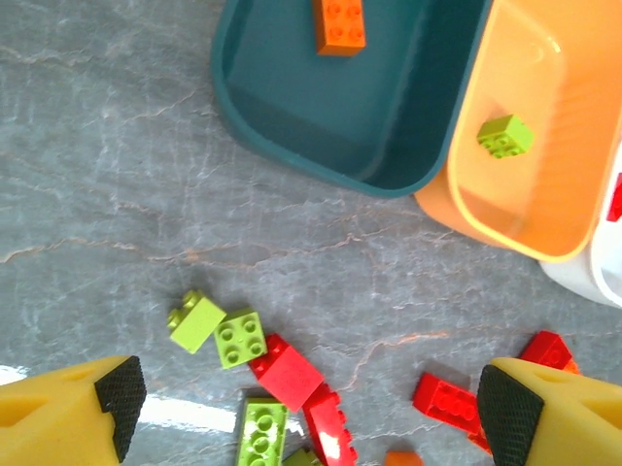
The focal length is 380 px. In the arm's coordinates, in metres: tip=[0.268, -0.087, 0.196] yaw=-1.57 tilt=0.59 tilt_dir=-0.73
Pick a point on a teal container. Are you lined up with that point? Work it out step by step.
Teal container: pixel (363, 121)
Spot straight below the gripper: (205, 278)
Offset right in the picture ≈ 0.125 m
Offset up in the picture ≈ 0.119 m
Picture right, in the arm's axes = (cos(yaw), sin(yaw)) = (cos(-1.57), sin(-1.57)) = (0.001, -1.000)
Picture up, in the arm's axes = (-sin(yaw), cos(yaw)) = (1.000, 0.001)
Move = offset right × picture right + offset up × picture up = 0.125 × (0.001, -1.000) + 0.119 × (1.000, 0.001) = (0.119, -0.125) m
New position = tip + move = (0.268, -0.087) + (0.119, -0.125) = (0.387, -0.212) m
Length of the move = √(0.119² + (-0.125)²) = 0.173 m
Lined up (within 0.02 m)? 0.173 ≥ 0.02, so no
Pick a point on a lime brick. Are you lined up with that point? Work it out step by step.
Lime brick: pixel (190, 324)
Spot straight below the gripper: (205, 278)
Offset right in the picture ≈ -0.014 m
Offset up in the picture ≈ -0.023 m
Picture right, in the arm's axes = (cos(yaw), sin(yaw)) = (cos(-1.57), sin(-1.57)) = (0.001, -1.000)
Picture up, in the arm's axes = (-sin(yaw), cos(yaw)) = (1.000, 0.001)
Move = offset right × picture right + offset up × picture up = -0.014 × (0.001, -1.000) + (-0.023) × (1.000, 0.001) = (-0.023, 0.014) m
New position = tip + move = (0.268, -0.087) + (-0.023, 0.014) = (0.245, -0.073) m
Length of the move = √((-0.023)² + 0.014²) = 0.027 m
Lined up (within 0.02 m)? 0.027 ≥ 0.02, so no
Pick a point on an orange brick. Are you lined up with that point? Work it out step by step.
Orange brick: pixel (340, 24)
Spot straight below the gripper: (205, 278)
Offset right in the picture ≈ 0.096 m
Offset up in the picture ≈ 0.182 m
Picture right, in the arm's axes = (cos(yaw), sin(yaw)) = (cos(-1.57), sin(-1.57)) = (0.001, -1.000)
Picture up, in the arm's axes = (-sin(yaw), cos(yaw)) = (1.000, 0.001)
Move = offset right × picture right + offset up × picture up = 0.096 × (0.001, -1.000) + 0.182 × (1.000, 0.001) = (0.182, -0.096) m
New position = tip + move = (0.268, -0.087) + (0.182, -0.096) = (0.450, -0.183) m
Length of the move = √(0.182² + (-0.096)²) = 0.206 m
Lined up (within 0.02 m)? 0.206 ≥ 0.02, so no
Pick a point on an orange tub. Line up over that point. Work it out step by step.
Orange tub: pixel (547, 68)
Spot straight below the gripper: (205, 278)
Offset right in the picture ≈ 0.336 m
Offset up in the picture ≈ 0.190 m
Picture right, in the arm's axes = (cos(yaw), sin(yaw)) = (cos(-1.57), sin(-1.57)) = (0.001, -1.000)
Picture up, in the arm's axes = (-sin(yaw), cos(yaw)) = (1.000, 0.001)
Move = offset right × picture right + offset up × picture up = 0.336 × (0.001, -1.000) + 0.190 × (1.000, 0.001) = (0.190, -0.336) m
New position = tip + move = (0.268, -0.087) + (0.190, -0.336) = (0.458, -0.423) m
Length of the move = √(0.190² + (-0.336)²) = 0.386 m
Lined up before moving (within 0.02 m)? 0.386 ≥ 0.02, so no
